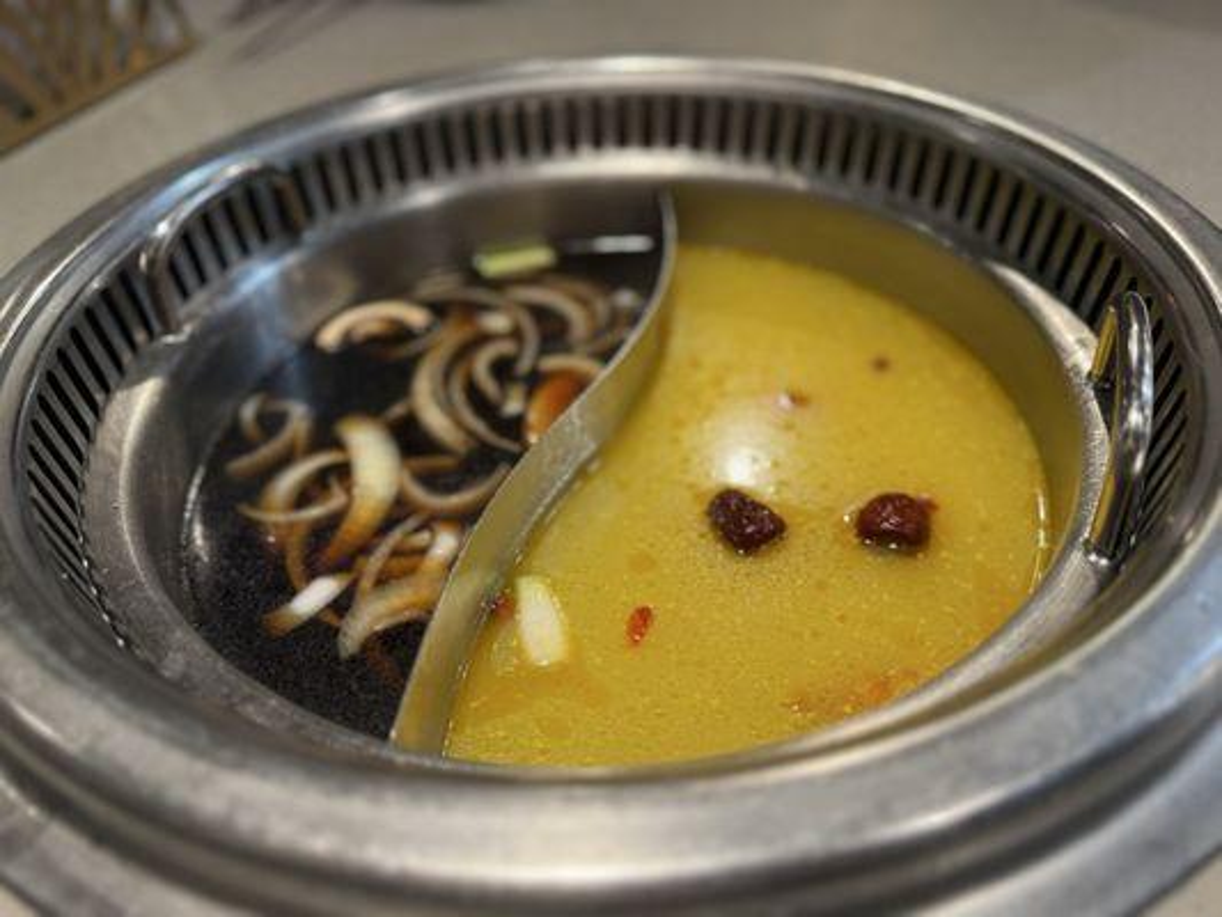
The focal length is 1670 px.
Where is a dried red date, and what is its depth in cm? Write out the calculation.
Pixel: (895, 521)
Edge pixels: (856, 523), (929, 516)
Size in pixels = sqrt((929 - 856)**2 + (523 - 516)**2) = 73 px
True size ~ 2.3 cm
Depth = focal length * true size / size in pixels = 1670 * 2.3 / 73 = 52.6 cm
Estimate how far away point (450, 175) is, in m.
0.65
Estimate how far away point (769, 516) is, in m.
0.52
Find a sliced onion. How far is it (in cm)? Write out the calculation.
Pixel: (365, 484)
Edge pixels: (349, 555), (377, 420)
Size in pixels = sqrt((377 - 349)**2 + (555 - 420)**2) = 138 px
True size ~ 4.6 cm
Depth = focal length * true size / size in pixels = 1670 * 4.6 / 138 = 55.7 cm
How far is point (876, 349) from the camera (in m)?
0.60
